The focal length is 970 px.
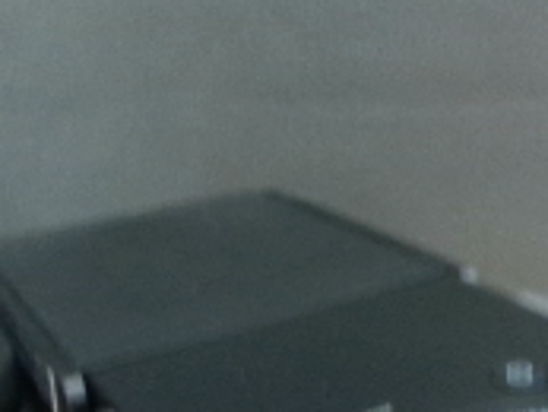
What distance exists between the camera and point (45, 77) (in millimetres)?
430

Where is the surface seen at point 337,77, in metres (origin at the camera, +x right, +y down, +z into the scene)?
(0.031, -0.063, 0.477)

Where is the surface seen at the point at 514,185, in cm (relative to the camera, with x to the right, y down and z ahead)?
(13.0, -1.1, 52.0)

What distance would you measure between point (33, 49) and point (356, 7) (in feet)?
0.50

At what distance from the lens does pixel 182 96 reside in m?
0.46

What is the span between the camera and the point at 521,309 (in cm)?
24.3

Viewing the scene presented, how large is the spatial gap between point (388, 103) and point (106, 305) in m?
0.25

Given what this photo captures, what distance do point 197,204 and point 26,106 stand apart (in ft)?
0.36

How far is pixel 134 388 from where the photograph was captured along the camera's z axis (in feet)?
0.72

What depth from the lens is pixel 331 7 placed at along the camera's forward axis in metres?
0.47

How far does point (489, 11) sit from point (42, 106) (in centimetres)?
22.1

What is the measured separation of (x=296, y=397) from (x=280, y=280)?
7.5cm

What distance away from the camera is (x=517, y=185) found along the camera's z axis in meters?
0.52

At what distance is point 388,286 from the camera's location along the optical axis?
0.27 m

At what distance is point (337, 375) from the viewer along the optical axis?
0.702 ft

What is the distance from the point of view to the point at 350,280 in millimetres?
273

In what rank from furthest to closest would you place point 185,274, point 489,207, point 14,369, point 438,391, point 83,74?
point 489,207
point 83,74
point 185,274
point 14,369
point 438,391

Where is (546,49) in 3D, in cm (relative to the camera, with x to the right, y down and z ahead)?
(14.0, -8.1, 50.1)

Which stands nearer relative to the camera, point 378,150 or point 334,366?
point 334,366

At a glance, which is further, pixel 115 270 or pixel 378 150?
pixel 378 150

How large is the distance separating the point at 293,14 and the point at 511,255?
0.18 meters

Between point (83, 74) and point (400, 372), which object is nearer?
point (400, 372)

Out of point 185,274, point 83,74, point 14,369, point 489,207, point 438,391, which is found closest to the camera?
point 438,391
